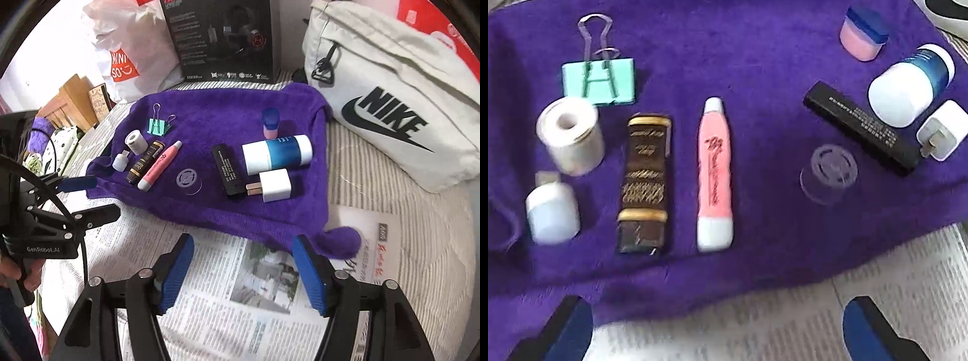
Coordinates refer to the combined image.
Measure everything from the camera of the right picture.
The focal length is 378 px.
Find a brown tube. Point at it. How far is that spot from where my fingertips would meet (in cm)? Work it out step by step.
Where the fingertips would meet: pixel (717, 298), depth ≈ 13.1 cm
Brown tube: pixel (647, 181), depth ≈ 18.2 cm
Forward = object depth − fingertip depth = 18.2 − 13.1 = 5.1 cm
Right of the fingertips ≈ -3.4 cm
Down from the fingertips ≈ -4.4 cm
Total distance = √(forward² + right² + down²) = √(5.1² + (-3.4)² + (-4.4)²) = 7.5 cm
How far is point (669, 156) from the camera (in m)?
0.20
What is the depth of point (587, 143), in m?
0.17
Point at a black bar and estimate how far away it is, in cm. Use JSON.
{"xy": [861, 125], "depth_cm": 21.0}
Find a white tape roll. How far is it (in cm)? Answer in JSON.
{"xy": [570, 136], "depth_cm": 16.7}
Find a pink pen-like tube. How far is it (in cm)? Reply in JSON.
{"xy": [715, 181], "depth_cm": 18.3}
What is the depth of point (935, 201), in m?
0.17
